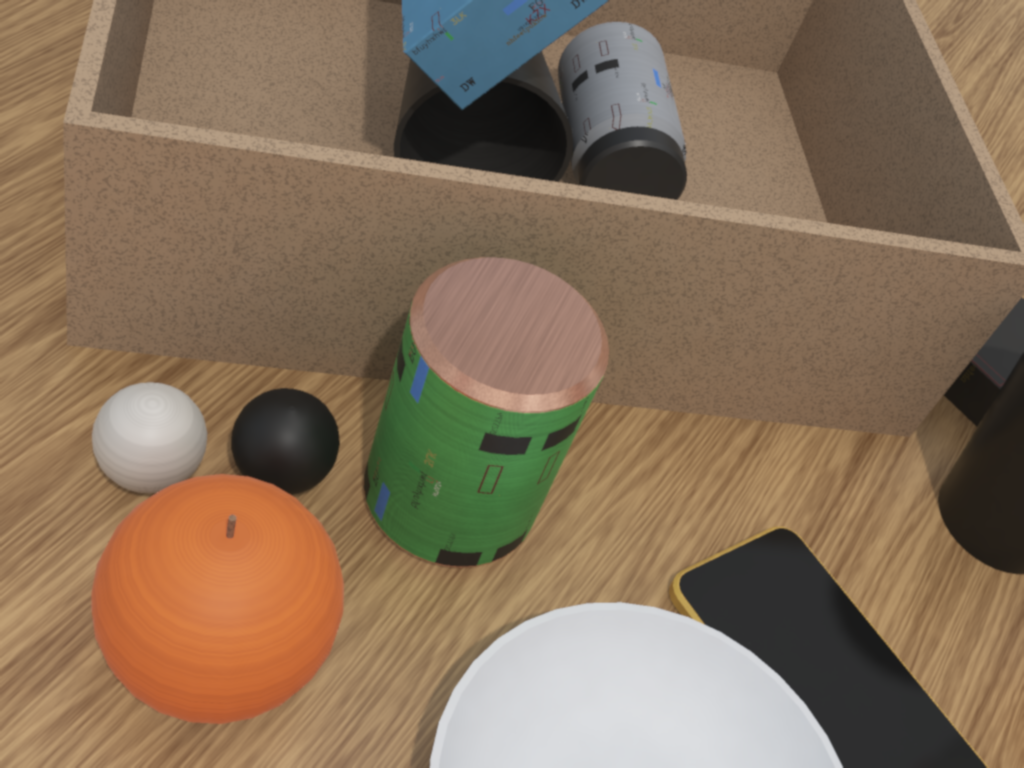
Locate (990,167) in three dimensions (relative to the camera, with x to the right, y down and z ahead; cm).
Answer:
(22.0, -10.0, 57.7)

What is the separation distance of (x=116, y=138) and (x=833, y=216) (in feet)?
1.365

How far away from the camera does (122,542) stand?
15.99 inches

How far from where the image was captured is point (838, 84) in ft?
2.368

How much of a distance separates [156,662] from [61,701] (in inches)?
2.52

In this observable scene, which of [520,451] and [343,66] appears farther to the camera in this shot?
[343,66]

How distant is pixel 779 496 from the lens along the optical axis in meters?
0.577

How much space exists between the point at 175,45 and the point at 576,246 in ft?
0.959

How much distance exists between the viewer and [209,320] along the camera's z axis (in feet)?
1.722

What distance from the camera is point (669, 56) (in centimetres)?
78.7

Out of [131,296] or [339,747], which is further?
[131,296]

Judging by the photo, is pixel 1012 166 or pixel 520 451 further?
pixel 1012 166

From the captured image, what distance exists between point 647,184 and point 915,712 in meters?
0.288

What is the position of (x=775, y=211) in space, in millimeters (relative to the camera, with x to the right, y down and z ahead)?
(149, -98, 711)

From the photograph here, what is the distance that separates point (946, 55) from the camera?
0.884 meters

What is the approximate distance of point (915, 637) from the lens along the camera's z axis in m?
0.544

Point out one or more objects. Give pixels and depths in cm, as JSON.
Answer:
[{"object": "jar", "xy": [622, 112], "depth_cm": 63.5}, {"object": "can", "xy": [481, 409], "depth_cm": 43.0}]

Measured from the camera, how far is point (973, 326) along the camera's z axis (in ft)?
1.846
